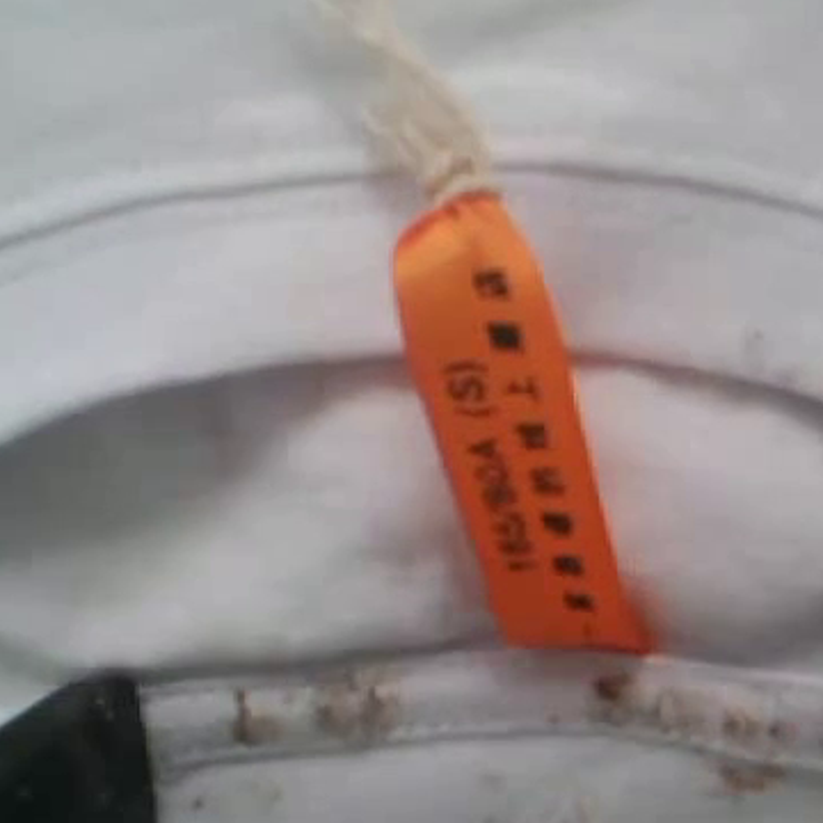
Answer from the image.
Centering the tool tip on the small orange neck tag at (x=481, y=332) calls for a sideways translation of 1.1 cm to the left.
